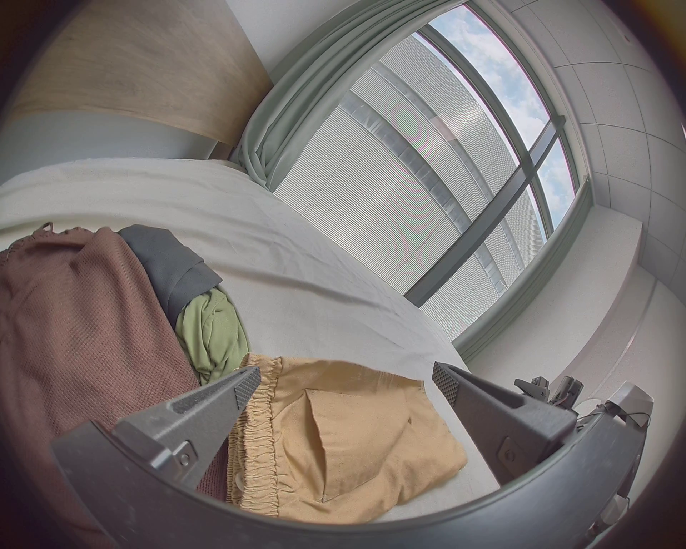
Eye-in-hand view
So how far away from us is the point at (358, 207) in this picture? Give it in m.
1.112
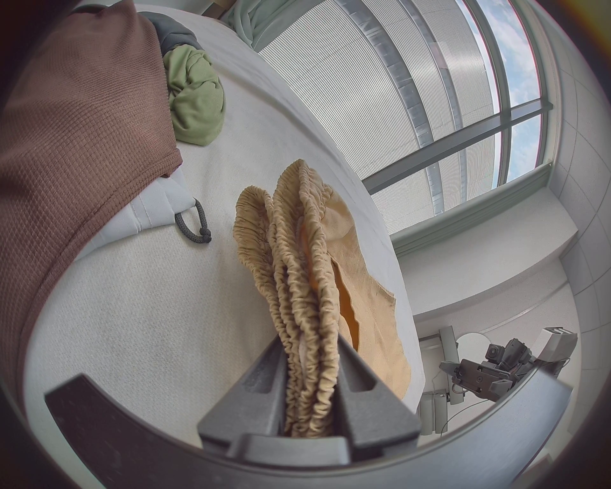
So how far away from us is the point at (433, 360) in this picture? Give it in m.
1.594
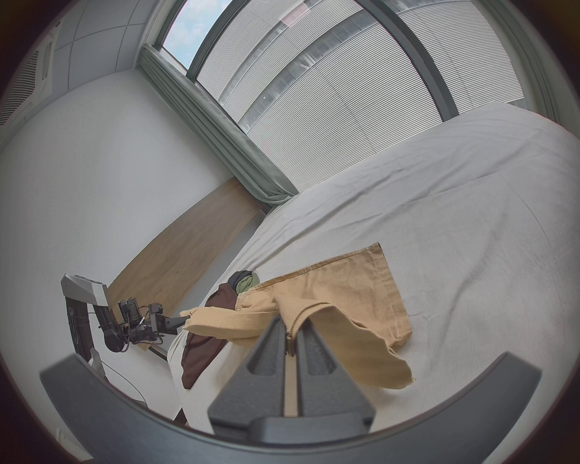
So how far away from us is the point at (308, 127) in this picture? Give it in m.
1.001
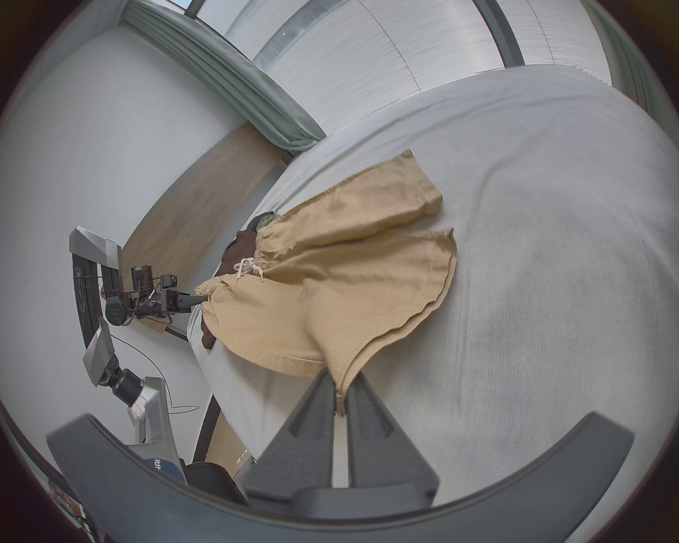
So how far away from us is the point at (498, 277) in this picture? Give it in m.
0.140
